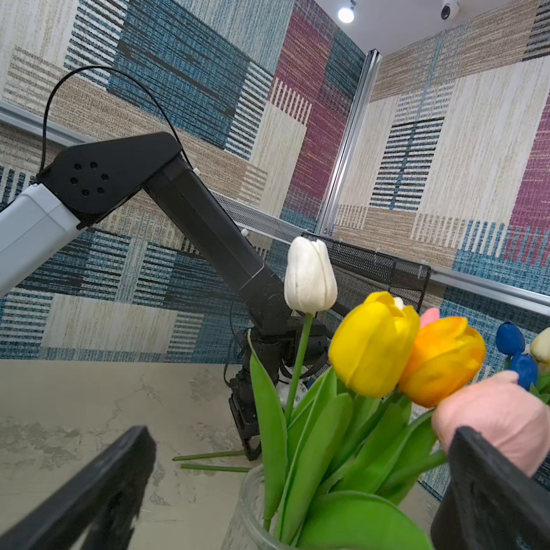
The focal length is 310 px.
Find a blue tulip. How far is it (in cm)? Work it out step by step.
Location: (509, 337)
Opposite edges: (510, 322), (510, 355)
Span in pixels = 355 - 322 = 33 px
Real span: about 4.3 cm
Distance from the camera = focal length * real span / span in pixels = 310 * 4.3 / 33 = 40.4 cm
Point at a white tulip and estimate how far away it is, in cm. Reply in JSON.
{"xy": [549, 344], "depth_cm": 41.0}
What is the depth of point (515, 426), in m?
0.12
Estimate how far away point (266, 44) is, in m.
0.78
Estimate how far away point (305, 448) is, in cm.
16.6
